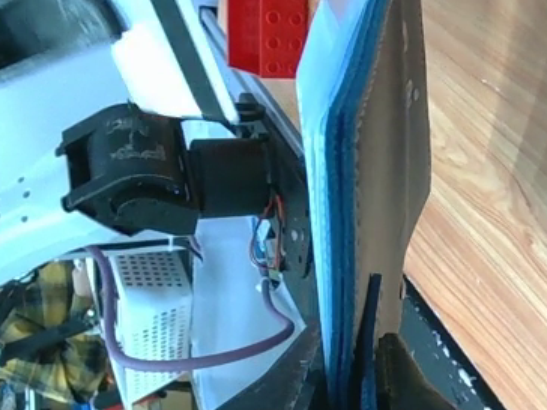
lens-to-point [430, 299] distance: 12.6 in
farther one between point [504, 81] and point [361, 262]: point [504, 81]
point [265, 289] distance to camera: 22.7 in
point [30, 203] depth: 19.3 in
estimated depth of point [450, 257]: 11.8 in
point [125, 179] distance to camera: 18.1 in
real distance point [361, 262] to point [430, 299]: 8.5 in
